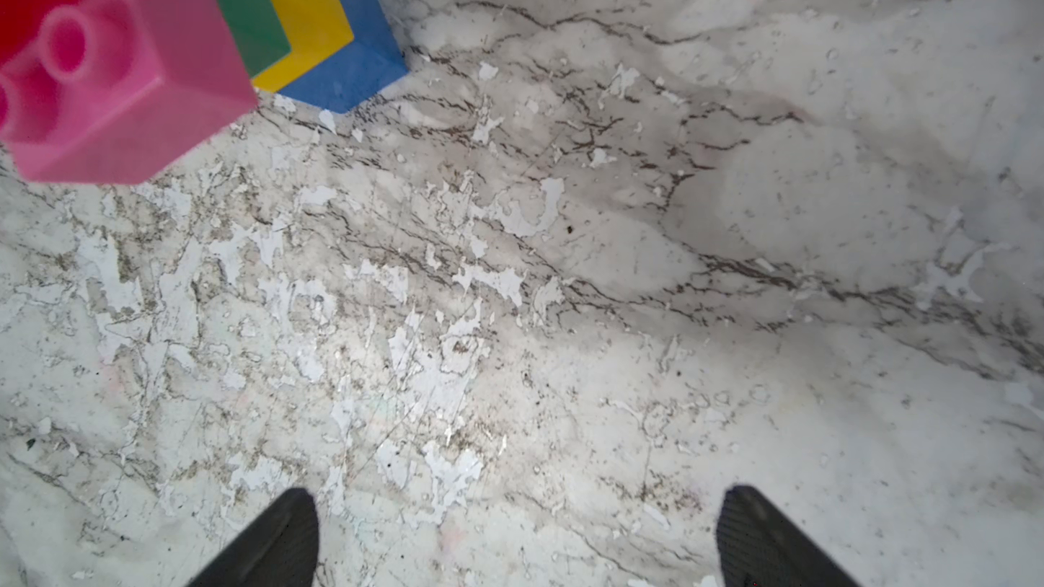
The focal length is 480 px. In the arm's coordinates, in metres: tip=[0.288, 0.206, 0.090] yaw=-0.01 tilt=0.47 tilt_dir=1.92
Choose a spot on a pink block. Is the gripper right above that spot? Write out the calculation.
Pink block: pixel (131, 1)
Spot straight below the gripper: (547, 386)
Offset right in the image: about -0.048 m
Offset up in the image: about 0.082 m
Image right, in the arm's axes = (cos(yaw), sin(yaw)) = (cos(-0.01), sin(-0.01)) = (1.000, -0.010)
Image up, in the arm's axes = (-sin(yaw), cos(yaw)) = (0.010, 1.000)
Move = offset right * image right + offset up * image up = -0.048 * (1.000, -0.010) + 0.082 * (0.010, 1.000) = (-0.047, 0.082) m
New position = tip + move = (0.288, 0.206) + (-0.047, 0.082) = (0.241, 0.288) m
Distance to move = sqrt((-0.047)^2 + 0.082^2) = 0.095 m
Lined up (within 0.02 m)? 0.095 >= 0.02, so no
